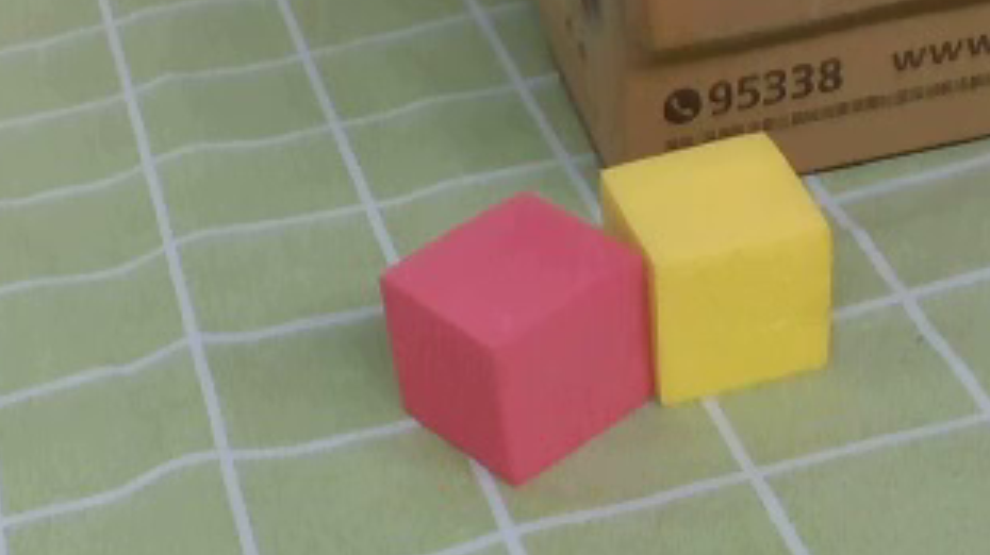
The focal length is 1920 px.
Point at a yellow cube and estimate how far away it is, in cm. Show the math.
Location: (729, 234)
Edges: (699, 148), (757, 380)
Apparent size = √((757 − 699)² + (380 − 148)²) = 239 px
Real size ≈ 4.8 cm
Depth = focal length × real size / apparent size = 1920 × 4.8 / 239 = 38.6 cm
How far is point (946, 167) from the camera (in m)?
0.43
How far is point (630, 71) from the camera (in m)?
0.41
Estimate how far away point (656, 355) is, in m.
0.38
